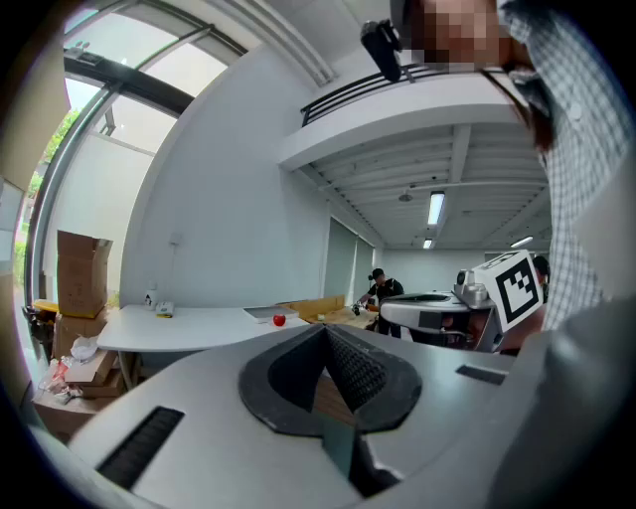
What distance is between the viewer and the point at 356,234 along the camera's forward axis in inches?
158.97

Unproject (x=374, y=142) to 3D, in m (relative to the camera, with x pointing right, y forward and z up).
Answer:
(0.633, 1.469, 1.291)

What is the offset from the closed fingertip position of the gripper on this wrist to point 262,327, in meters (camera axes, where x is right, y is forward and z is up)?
(-0.367, 0.738, -0.418)

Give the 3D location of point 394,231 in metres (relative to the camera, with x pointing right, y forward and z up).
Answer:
(2.239, 4.245, 0.648)

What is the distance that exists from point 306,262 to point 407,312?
6.654 feet

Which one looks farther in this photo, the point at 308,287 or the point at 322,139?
the point at 308,287

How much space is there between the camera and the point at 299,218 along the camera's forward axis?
6.640 ft

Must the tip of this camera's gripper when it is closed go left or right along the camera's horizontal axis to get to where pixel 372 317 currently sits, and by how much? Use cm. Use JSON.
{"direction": "right", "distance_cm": 89.7}

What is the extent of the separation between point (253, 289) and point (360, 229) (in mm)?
3237

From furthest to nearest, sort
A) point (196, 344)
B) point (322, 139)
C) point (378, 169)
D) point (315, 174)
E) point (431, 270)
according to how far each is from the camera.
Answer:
point (431, 270) → point (315, 174) → point (378, 169) → point (322, 139) → point (196, 344)

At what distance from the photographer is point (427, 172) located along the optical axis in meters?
1.686

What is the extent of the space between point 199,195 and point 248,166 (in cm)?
61.0

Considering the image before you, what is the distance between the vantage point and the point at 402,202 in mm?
2620

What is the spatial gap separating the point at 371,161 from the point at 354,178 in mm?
460

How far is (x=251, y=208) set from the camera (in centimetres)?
143.2

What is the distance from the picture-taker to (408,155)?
1.513 meters

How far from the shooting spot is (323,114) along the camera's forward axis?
1.647 meters

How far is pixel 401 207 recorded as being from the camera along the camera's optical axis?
9.216 ft

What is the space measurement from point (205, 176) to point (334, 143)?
1.245m

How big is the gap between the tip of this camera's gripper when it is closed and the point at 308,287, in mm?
2154

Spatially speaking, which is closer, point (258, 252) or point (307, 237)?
point (258, 252)

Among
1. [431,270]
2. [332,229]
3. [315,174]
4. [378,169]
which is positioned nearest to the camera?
[378,169]

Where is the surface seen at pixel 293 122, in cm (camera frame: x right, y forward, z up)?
(-39.8, 181.8, 195.4)

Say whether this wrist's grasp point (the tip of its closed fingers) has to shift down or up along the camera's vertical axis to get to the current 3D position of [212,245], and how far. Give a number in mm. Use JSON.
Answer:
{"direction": "up", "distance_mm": 118}

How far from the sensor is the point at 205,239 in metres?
1.078

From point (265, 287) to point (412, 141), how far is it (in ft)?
7.721

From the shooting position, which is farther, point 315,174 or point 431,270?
point 431,270
